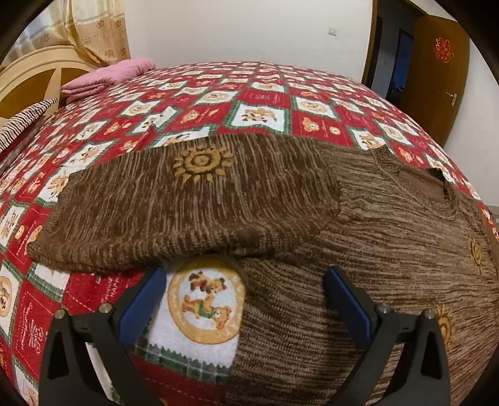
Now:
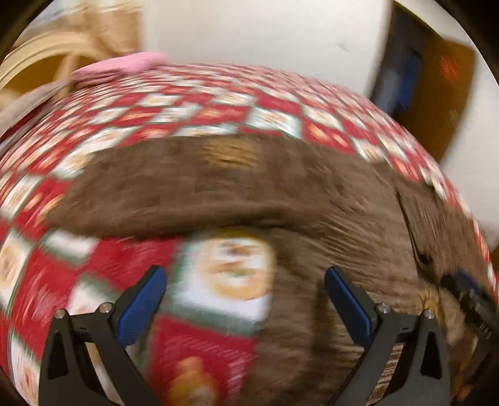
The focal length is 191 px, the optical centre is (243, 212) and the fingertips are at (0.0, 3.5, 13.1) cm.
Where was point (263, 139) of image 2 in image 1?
[242, 141]
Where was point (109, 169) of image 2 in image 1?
[86, 192]
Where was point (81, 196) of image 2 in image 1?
[60, 224]
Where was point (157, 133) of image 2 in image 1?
[135, 145]
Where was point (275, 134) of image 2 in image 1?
[258, 132]
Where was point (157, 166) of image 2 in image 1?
[130, 185]
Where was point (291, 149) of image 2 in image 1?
[275, 149]
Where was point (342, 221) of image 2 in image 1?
[338, 237]
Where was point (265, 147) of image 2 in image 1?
[244, 150]
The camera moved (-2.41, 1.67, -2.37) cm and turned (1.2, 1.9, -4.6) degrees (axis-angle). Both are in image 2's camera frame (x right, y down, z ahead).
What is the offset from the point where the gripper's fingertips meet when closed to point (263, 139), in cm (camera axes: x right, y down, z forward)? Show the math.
Same point in image 1: (242, 141)
Lens distortion: small
Without the rotation = (242, 141) rotated by (-1.2, -1.9, 4.6) degrees = (241, 145)
Disparity in x = 241 - 263 = -22 px
Pixels from centre = 241 - 243 = -2 px
Depth = (focal length * move right - pixels from centre * move ahead) / disparity = (191 * (-2.41) - (-2) * (-2.37)) / (-22) = (-460.31 - 4.74) / (-22) = -465.05 / (-22) = 21.1 cm
Right of the camera ~ 2.3 cm
Down from the camera ~ -8.5 cm
Offset = (right, down, depth) - fingertips = (2.3, -8.5, 21.1) - (0.0, 3.5, 13.1) = (2.3, -12.0, 8.0) cm
Between the fingers? no
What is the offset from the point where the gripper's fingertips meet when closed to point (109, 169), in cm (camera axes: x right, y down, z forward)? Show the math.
Same point in image 1: (86, 192)
Lens distortion: too large to triangulate
Estimated depth ~ 17.2 cm
Right of the camera ~ -15.1 cm
Down from the camera ~ -4.8 cm
Offset = (right, down, depth) - fingertips = (-15.1, -4.8, 17.2) - (0.0, 3.5, 13.1) = (-15.1, -8.3, 4.1) cm
Between the fingers? no
